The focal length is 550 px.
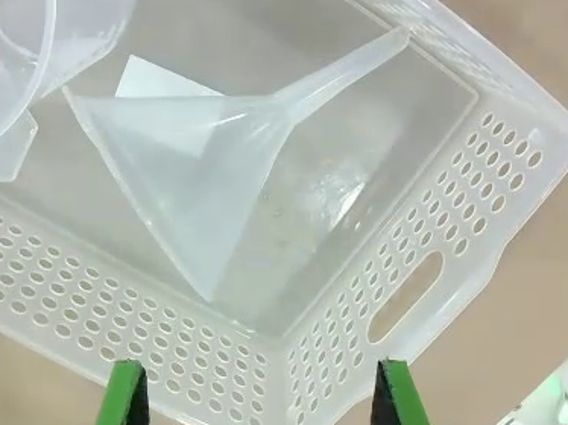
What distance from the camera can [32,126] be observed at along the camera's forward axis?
26.4 cm

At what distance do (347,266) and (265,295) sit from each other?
0.162ft

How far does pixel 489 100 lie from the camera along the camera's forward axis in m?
0.261

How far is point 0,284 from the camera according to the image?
0.244 m

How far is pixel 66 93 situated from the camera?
0.844 feet

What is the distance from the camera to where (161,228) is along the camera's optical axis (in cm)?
29.1

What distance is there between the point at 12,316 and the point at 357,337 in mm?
168

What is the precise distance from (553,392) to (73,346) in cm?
49.4

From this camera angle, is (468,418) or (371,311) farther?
(468,418)

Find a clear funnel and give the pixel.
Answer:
[216, 158]

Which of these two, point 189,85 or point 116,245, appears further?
point 116,245

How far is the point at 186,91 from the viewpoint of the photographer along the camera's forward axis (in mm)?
259

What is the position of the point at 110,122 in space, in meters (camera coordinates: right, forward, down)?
(-0.086, 0.265, -0.046)

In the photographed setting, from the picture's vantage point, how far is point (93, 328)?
262 millimetres

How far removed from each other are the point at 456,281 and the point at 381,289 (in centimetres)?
5.3

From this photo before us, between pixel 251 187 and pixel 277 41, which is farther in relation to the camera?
pixel 251 187

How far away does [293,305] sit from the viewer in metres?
0.314

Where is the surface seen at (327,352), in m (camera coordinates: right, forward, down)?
(0.023, 0.287, 0.074)
